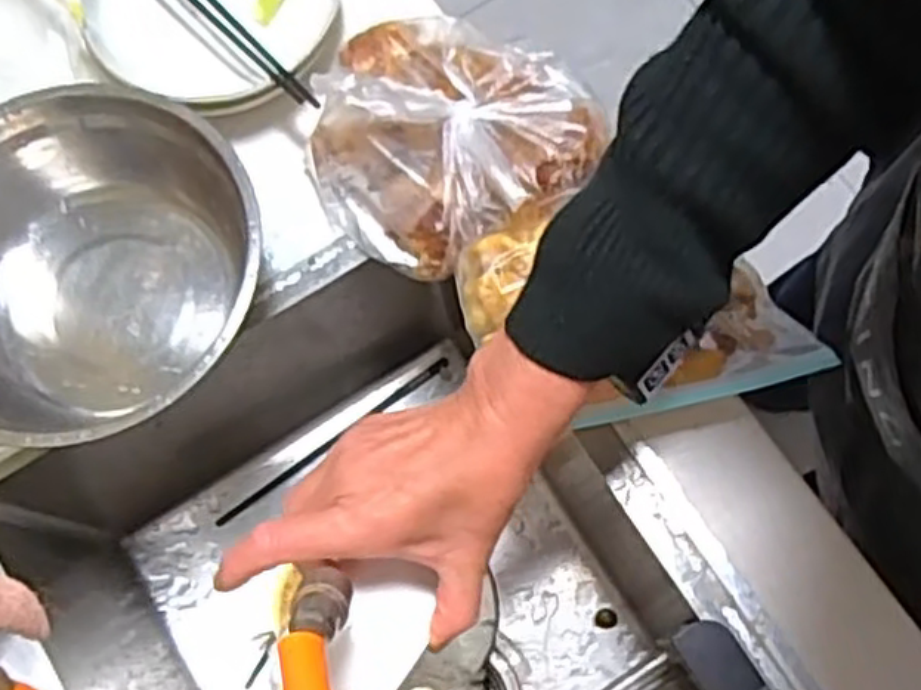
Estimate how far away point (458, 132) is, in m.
0.555
